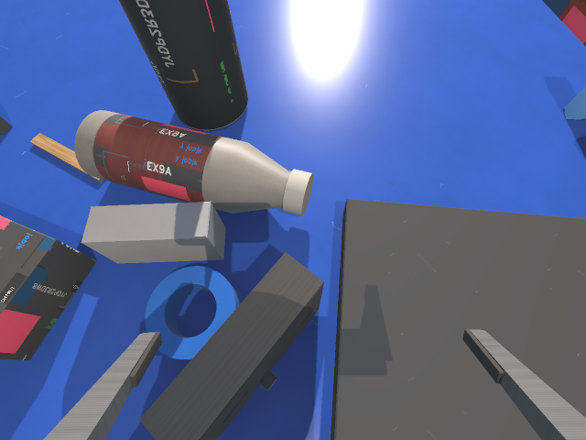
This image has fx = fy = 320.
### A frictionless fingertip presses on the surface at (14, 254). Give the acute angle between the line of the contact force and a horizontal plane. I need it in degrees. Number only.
90

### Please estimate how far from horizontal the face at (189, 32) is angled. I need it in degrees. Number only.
90

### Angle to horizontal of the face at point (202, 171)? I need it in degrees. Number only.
33

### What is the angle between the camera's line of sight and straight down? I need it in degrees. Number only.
25

